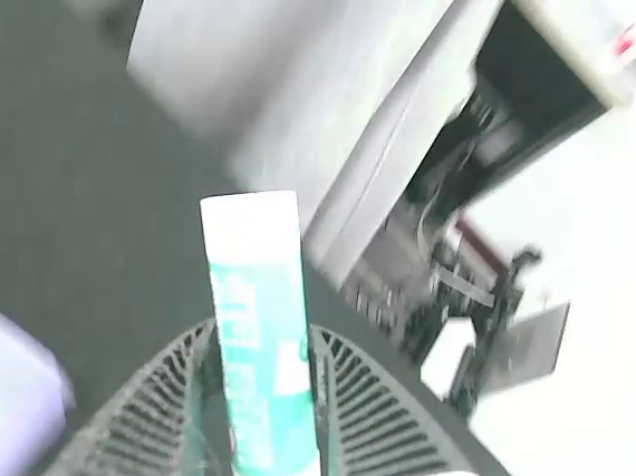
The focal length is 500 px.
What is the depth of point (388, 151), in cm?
47.6
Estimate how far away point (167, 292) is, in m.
0.372
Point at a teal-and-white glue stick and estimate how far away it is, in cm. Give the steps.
Position in the image: (250, 229)
Endpoints: (223, 370), (307, 361)
Span in the image = sqrt((307 - 223)^2 + (370 - 361)^2) = 84 px
Real span ≈ 2.0 cm
Depth = focal length * real span / span in the image = 500 * 2.0 / 84 = 11.9 cm
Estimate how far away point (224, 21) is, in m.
0.432
